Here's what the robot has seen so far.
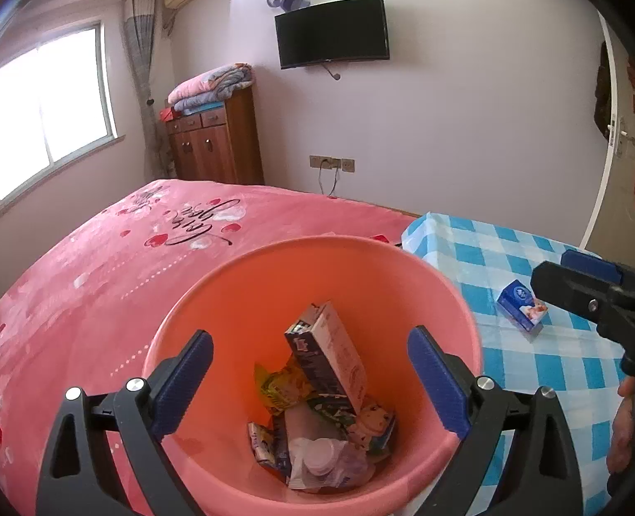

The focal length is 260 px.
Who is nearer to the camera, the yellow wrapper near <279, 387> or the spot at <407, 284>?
spot at <407, 284>
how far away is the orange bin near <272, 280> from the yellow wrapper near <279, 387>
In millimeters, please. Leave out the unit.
122
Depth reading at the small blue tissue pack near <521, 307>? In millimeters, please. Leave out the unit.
258
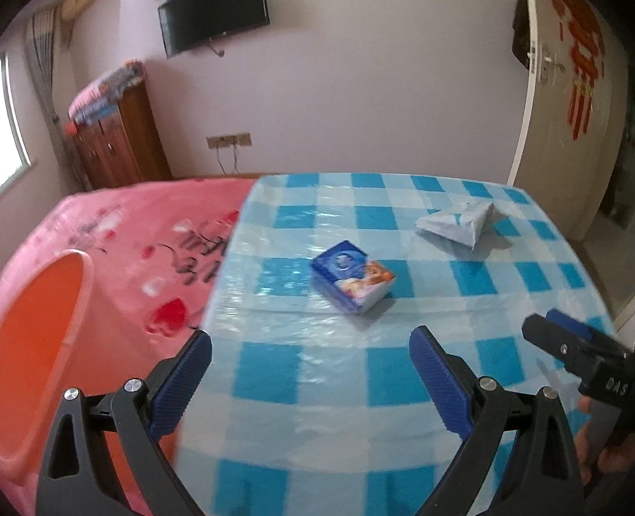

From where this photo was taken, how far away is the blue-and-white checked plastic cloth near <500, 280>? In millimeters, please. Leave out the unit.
263
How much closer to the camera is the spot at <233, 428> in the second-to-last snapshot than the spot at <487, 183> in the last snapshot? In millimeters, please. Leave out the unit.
233
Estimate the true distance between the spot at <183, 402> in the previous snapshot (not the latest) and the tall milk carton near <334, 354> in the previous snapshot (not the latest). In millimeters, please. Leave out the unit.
174
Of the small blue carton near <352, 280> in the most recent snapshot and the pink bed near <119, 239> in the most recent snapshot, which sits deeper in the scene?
pink bed
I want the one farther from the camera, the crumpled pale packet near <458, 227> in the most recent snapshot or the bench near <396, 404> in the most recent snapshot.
crumpled pale packet
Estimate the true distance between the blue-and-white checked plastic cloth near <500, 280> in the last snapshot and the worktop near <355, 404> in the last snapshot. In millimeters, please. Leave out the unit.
237
